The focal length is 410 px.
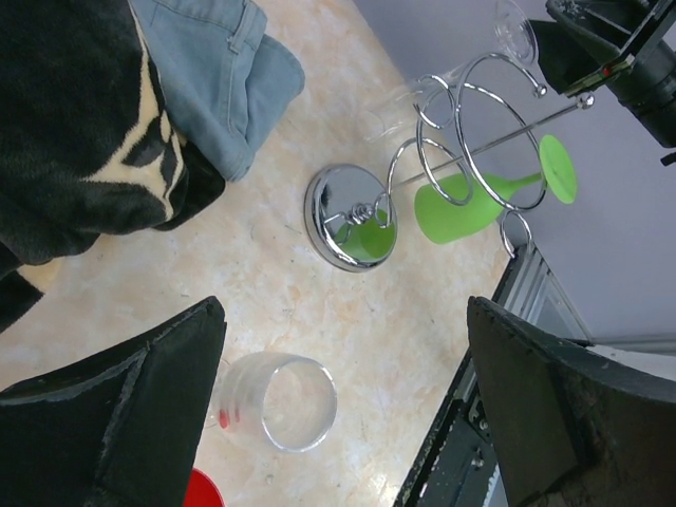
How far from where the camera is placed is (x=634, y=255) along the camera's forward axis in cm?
74.8

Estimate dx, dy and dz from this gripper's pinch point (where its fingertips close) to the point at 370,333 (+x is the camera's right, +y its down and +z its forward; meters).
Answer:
(0.034, 0.084, 0.392)

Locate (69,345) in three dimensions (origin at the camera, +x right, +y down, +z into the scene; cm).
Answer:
(-23.0, 7.7, 34.2)

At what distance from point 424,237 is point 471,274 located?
124 mm

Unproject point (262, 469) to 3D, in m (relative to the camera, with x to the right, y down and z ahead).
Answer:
(-0.083, 0.220, 0.419)

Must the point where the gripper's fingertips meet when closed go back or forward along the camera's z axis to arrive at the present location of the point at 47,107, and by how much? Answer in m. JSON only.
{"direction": "forward", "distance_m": 0.064}

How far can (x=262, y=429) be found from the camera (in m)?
0.245

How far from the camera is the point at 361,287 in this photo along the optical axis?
0.548 metres

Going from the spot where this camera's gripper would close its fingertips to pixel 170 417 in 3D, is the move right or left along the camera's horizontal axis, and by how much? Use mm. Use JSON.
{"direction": "left", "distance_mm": 45}

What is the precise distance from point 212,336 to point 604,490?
0.110 m

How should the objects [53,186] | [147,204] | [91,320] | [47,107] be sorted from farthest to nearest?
[91,320]
[147,204]
[53,186]
[47,107]

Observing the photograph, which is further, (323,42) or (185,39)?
(323,42)

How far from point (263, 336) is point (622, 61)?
0.435 metres

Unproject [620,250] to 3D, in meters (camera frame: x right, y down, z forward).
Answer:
(0.514, -0.006, 0.758)

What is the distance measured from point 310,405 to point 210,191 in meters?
0.253

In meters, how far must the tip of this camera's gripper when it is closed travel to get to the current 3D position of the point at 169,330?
0.062

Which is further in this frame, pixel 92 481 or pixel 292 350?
pixel 292 350

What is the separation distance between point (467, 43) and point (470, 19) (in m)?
0.037

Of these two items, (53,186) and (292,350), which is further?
(292,350)

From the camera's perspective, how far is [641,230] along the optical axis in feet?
2.342

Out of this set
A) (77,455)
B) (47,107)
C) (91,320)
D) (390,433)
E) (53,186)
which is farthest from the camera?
(390,433)

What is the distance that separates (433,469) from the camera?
0.555 metres

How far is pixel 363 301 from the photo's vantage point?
1.791 ft

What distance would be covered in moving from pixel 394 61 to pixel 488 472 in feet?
2.240

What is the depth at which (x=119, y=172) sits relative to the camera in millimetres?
273

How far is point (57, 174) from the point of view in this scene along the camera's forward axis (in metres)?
0.236

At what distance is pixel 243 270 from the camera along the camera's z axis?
17.79 inches
